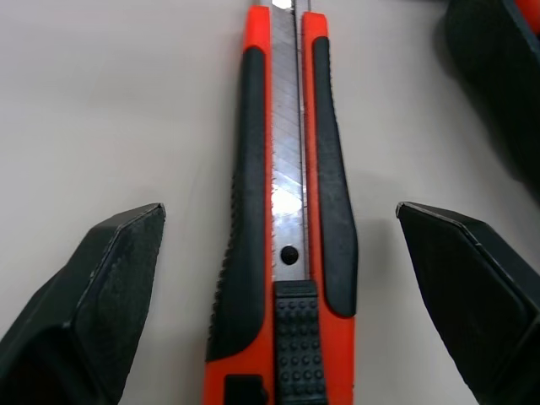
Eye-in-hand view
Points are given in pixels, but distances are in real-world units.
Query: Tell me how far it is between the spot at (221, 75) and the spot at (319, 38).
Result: Roughly 3.6 cm.
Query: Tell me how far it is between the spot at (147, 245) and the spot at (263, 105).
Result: Roughly 5.3 cm.
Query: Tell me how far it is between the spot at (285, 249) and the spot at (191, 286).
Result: Roughly 3.0 cm.
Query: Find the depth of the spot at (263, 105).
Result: Depth: 10.2 cm.
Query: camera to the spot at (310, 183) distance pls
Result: Roughly 9.5 cm from the viewpoint.
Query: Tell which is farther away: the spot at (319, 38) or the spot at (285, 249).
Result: It's the spot at (319, 38).
